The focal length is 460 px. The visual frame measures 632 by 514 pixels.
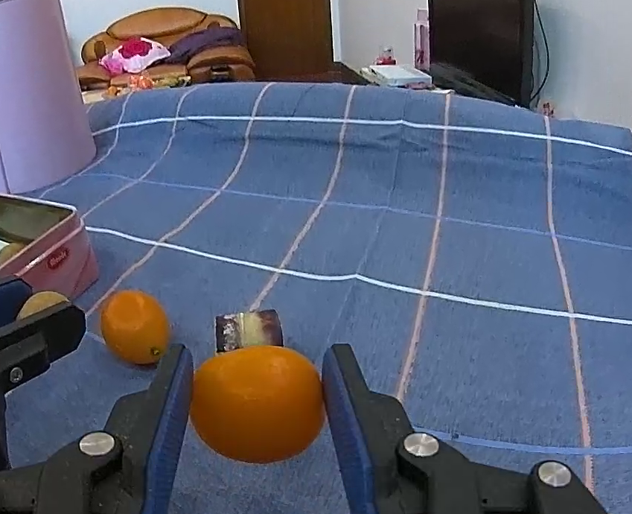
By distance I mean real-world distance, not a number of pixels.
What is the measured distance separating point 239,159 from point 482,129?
0.706ft

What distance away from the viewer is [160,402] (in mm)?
90

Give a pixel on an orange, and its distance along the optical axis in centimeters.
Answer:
(257,404), 11.4 centimeters

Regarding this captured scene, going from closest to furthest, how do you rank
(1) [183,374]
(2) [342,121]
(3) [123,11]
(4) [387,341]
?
(1) [183,374]
(4) [387,341]
(2) [342,121]
(3) [123,11]

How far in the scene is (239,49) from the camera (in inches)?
126.85

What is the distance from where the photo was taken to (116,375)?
20.5 centimetres

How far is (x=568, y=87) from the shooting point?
1.335m

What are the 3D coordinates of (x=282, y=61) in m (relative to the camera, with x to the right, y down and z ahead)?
(-0.289, -1.891, 4.151)

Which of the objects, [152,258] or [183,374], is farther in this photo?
[152,258]

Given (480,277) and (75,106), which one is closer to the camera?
(480,277)

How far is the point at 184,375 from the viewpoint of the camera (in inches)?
4.23

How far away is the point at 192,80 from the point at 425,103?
9.667 feet

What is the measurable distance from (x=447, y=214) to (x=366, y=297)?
115 millimetres

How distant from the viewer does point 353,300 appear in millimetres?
254

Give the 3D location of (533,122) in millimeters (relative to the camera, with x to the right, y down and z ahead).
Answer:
(186, -109, 343)

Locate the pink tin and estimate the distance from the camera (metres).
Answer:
(71,247), 0.246 metres

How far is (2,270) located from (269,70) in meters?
4.373

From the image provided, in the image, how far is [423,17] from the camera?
2.124 metres

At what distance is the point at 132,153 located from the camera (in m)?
0.449
